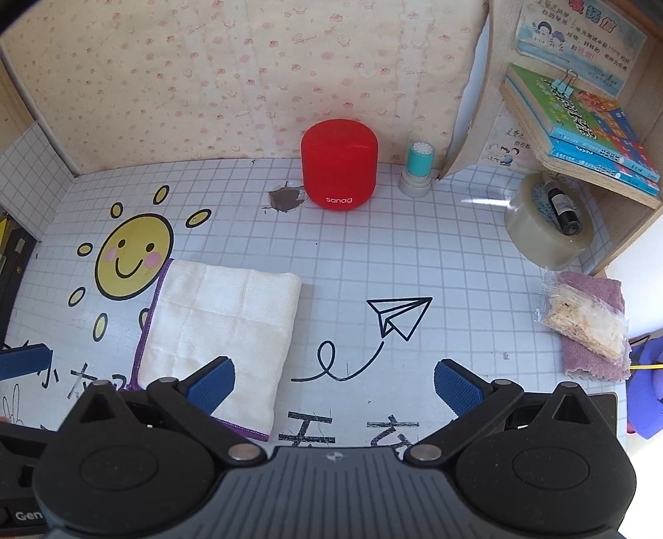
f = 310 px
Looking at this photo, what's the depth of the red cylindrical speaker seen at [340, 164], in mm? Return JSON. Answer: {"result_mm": 267}
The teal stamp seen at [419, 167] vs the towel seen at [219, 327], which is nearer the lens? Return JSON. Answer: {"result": "towel"}
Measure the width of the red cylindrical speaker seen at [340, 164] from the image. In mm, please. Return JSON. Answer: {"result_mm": 74}
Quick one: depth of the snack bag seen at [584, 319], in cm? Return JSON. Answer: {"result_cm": 22.7}
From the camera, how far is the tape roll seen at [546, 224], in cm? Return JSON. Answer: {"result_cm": 26.5}
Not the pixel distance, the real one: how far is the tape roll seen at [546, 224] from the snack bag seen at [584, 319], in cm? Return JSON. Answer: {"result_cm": 10.7}
